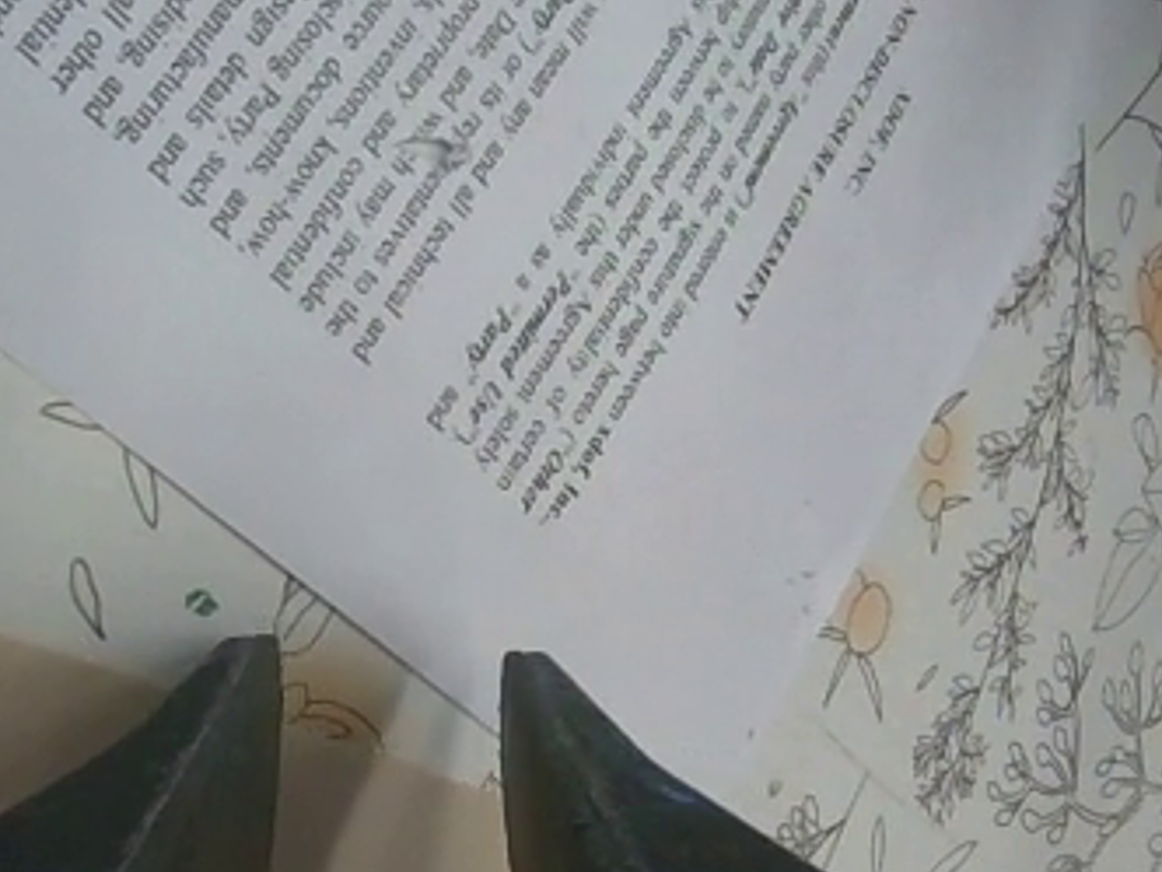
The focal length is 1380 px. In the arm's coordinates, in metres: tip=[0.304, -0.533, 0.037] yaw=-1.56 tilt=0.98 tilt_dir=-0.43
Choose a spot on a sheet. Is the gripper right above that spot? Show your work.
Sheet: at (435, 78)
Spot straight below the gripper: (335, 665)
Gap right in the image ≈ 0.011 m
Gap up in the image ≈ 0.068 m
Image right, in the arm's axes = (cos(yaw), sin(yaw)) = (cos(-1.56), sin(-1.56)) = (0.011, -1.000)
Image up, in the arm's axes = (-sin(yaw), cos(yaw)) = (1.000, 0.011)
Move = gap right × image right + gap up × image up = 0.011 × (0.011, -1.000) + 0.068 × (1.000, 0.011) = (0.068, -0.010) m
Goal = tip + move = (0.304, -0.533) + (0.068, -0.010) = (0.372, -0.543) m
Distance to move = √(0.068² + (-0.010)²) = 0.069 m
Lined up (within 0.02 m)? 0.069 ≥ 0.02, so no
